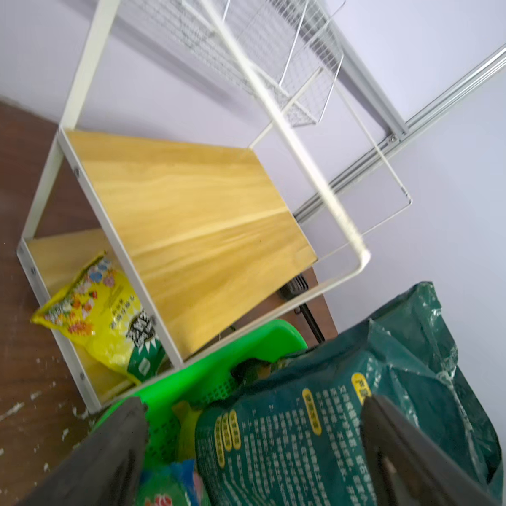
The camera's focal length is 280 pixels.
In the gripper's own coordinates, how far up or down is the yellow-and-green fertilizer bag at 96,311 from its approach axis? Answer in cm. Down 11.6 centimeters.
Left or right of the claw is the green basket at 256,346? Right.
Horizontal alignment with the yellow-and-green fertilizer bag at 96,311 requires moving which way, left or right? Left.
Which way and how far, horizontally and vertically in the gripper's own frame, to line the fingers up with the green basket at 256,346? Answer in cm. Right 1.0 centimeters, then down 23.8 centimeters.
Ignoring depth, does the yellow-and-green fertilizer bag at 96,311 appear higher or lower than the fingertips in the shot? Higher.
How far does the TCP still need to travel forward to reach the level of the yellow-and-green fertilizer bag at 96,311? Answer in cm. 19.5 centimeters.
